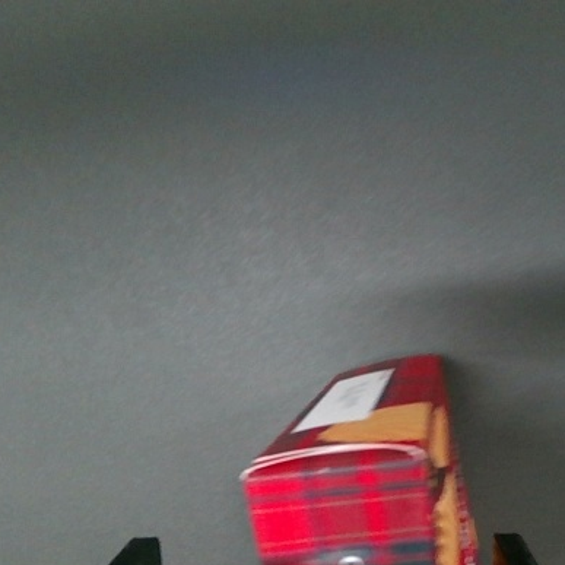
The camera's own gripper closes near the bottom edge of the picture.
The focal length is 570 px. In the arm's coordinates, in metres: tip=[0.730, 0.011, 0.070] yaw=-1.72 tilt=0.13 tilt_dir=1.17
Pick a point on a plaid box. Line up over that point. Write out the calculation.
Plaid box: at (359, 540)
Where the gripper would land: (322, 539)
Offset right in the picture ≈ 0.015 m
Offset up in the picture ≈ 0.018 m
Picture right, in the arm's axes = (cos(yaw), sin(yaw)) = (cos(-1.72), sin(-1.72)) = (-0.149, -0.989)
Picture up, in the arm's axes = (-sin(yaw), cos(yaw)) = (0.989, -0.149)
Move = offset right × picture right + offset up × picture up = 0.015 × (-0.149, -0.989) + 0.018 × (0.989, -0.149) = (0.016, -0.018) m
Goal = tip + move = (0.730, 0.011) + (0.016, -0.018) = (0.746, -0.007) m
Length of the move = √(0.016² + (-0.018)²) = 0.024 m
Lined up before the move (within 0.02 m)? 0.024 ≥ 0.02, so no
